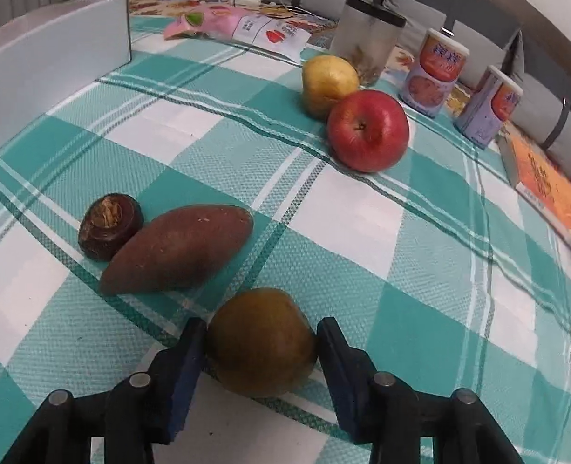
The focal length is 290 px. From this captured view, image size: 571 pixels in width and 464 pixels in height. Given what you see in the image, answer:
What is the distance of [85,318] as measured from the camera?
12.2 cm

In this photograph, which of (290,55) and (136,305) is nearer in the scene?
(136,305)

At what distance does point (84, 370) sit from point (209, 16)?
45.2cm

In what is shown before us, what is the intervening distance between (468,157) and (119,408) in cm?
41.0

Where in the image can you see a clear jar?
(368,36)

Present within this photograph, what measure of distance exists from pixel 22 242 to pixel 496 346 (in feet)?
1.17

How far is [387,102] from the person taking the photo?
0.640ft

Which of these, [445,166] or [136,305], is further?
[445,166]

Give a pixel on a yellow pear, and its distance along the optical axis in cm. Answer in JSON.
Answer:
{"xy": [328, 84], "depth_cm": 22.4}

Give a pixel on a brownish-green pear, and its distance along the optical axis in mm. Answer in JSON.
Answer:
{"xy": [261, 341], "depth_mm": 99}

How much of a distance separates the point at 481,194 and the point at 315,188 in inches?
8.30

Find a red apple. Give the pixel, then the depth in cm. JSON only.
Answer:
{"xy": [368, 130], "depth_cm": 20.1}

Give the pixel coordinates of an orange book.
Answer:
[547,183]

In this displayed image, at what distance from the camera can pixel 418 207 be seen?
225 millimetres

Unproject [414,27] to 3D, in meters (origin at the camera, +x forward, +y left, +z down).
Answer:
(0.806, -0.507, -0.783)

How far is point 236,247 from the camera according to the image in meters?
0.14

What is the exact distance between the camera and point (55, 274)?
0.426ft

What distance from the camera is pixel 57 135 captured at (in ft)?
0.64

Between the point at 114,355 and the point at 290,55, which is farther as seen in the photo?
the point at 290,55

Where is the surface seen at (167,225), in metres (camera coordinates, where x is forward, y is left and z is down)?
(0.127, 0.055, -0.004)

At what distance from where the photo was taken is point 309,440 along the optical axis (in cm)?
11.4

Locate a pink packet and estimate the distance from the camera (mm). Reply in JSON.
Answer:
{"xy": [237, 24], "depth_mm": 334}

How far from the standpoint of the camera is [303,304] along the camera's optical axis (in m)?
0.16
